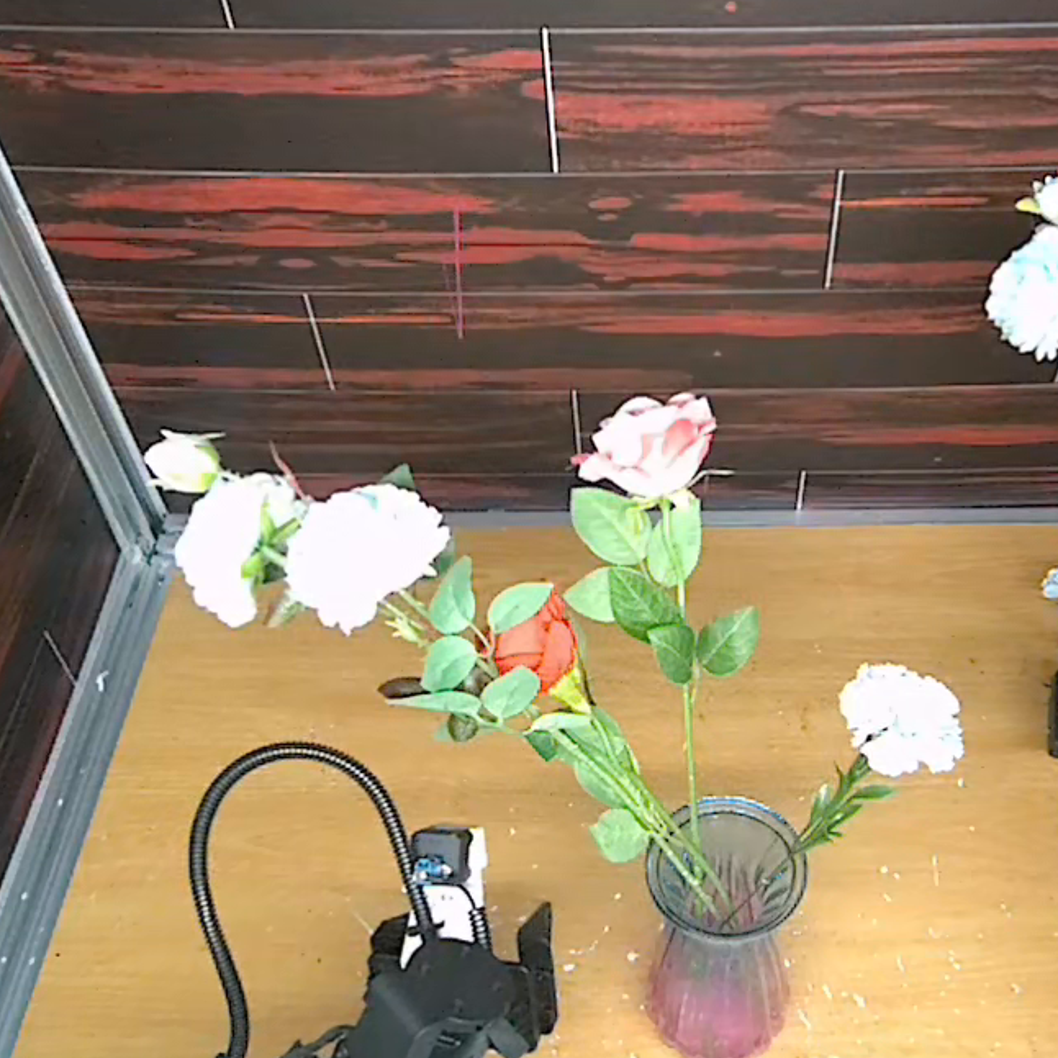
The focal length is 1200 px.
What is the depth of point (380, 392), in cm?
113.1
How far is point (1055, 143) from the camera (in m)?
0.921
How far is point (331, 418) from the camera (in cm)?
114.3
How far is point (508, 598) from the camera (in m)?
0.632
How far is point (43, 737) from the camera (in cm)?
109.6
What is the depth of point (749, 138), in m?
0.924
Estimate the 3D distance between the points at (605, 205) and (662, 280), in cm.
8.4
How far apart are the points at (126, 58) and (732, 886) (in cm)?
74.5
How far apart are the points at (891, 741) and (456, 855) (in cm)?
25.8
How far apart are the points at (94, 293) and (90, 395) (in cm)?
10.3
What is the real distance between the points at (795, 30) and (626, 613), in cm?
46.0
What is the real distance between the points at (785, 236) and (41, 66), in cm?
58.1
